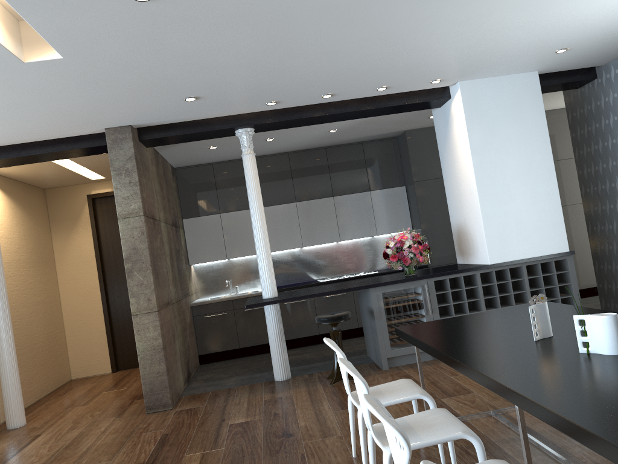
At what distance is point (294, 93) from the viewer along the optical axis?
5432 mm

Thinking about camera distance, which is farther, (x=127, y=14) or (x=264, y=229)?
(x=264, y=229)

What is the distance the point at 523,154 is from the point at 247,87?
317 centimetres

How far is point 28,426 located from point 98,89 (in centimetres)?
377

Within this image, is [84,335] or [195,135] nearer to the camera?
[195,135]

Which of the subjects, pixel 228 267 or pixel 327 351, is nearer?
pixel 327 351

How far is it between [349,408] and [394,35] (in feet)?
9.45

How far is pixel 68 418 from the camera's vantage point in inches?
230

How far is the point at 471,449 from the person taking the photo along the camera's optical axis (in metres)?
3.37

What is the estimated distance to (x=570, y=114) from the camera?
705 cm

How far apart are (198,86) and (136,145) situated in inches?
52.9

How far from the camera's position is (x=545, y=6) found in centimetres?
420

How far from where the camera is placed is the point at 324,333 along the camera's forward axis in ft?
26.1

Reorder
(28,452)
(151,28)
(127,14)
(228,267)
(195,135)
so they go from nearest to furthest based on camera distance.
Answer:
1. (127,14)
2. (151,28)
3. (28,452)
4. (195,135)
5. (228,267)

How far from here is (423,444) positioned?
2.46 m

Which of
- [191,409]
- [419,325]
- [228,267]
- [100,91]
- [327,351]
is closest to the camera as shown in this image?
[419,325]

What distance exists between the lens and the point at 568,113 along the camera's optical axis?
23.2 feet

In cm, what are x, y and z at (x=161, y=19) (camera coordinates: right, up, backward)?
(-94, 135, -341)

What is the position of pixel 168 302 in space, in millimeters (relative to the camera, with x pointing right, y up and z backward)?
(-1626, -815, -6204)

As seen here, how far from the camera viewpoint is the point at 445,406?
14.0ft

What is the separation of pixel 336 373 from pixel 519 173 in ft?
9.81

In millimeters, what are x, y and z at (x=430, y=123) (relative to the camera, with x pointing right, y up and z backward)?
(1814, 1624, -8022)

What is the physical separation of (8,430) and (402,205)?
239 inches
